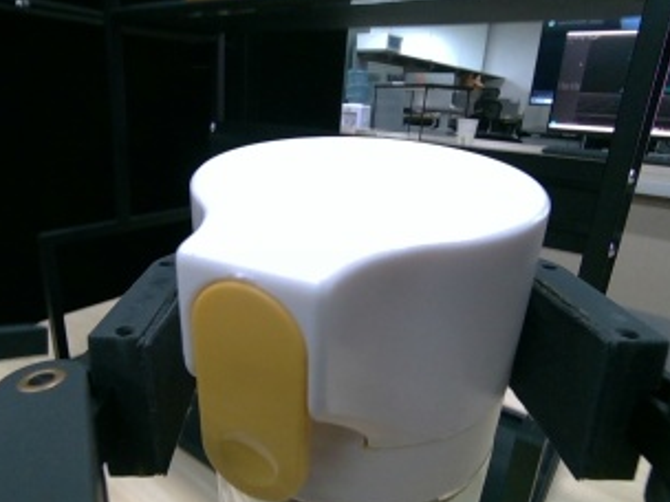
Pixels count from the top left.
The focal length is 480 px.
<question>please estimate depth for the point at <366, 465>
Measure in m.</question>
<answer>0.074 meters</answer>
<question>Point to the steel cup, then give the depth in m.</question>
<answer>Can't see any steel cup</answer>
<question>Can the camera see the round plastic container lid right now? (Y/N)</question>
<answer>Y</answer>
<question>Give me the depth of the point at <355, 234>. Measure in m.</question>
<answer>0.061 meters</answer>
